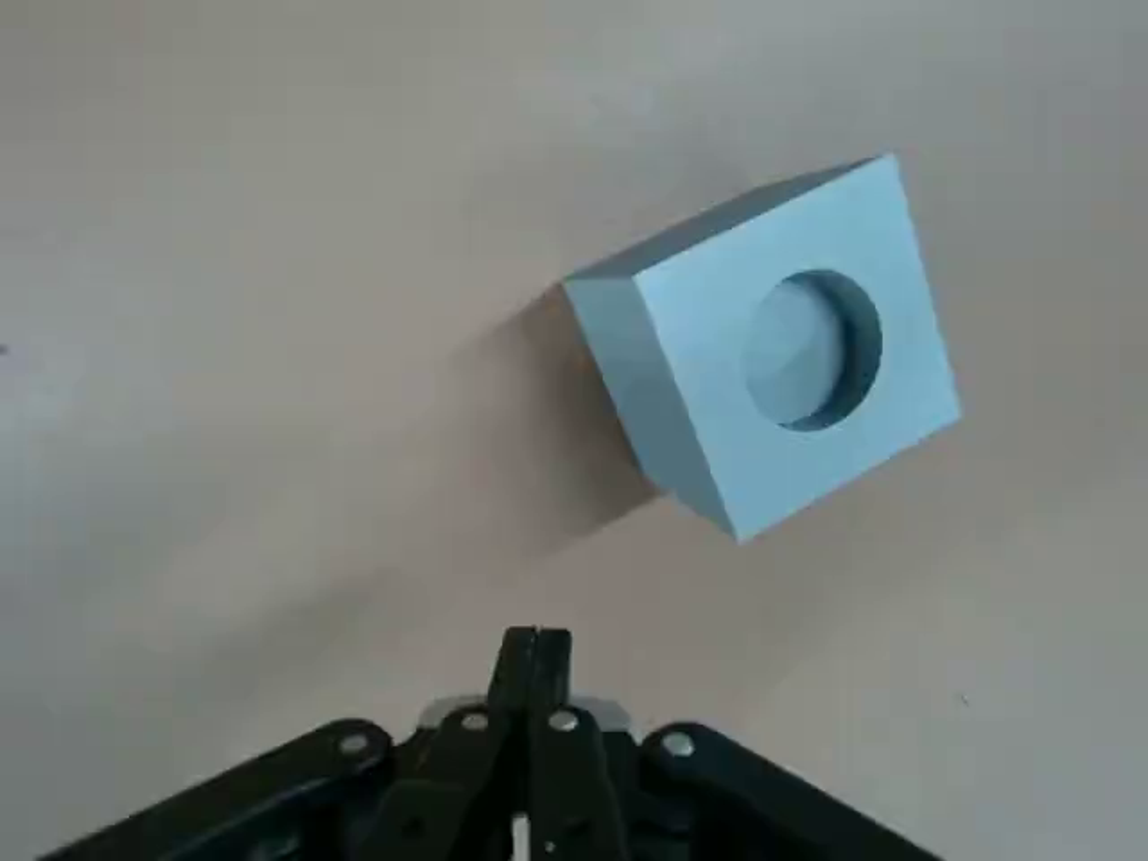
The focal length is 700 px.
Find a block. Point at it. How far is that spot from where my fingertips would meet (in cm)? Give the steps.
Where the fingertips would meet: at (540, 666), depth ~ 15.6 cm
Block: at (763, 336), depth ~ 21.8 cm
Ahead = object depth - fingertip depth = 21.8 - 15.6 = 6.2 cm
Right of the fingertips ~ 6.7 cm
Down from the fingertips ~ -8.3 cm
Distance = sqrt(ahead**2 + right**2 + down**2) = sqrt(6.2**2 + 6.7**2 + (-8.3)**2) = 12.3 cm
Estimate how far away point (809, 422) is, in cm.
22.3
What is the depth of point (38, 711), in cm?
25.1
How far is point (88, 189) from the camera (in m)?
0.220
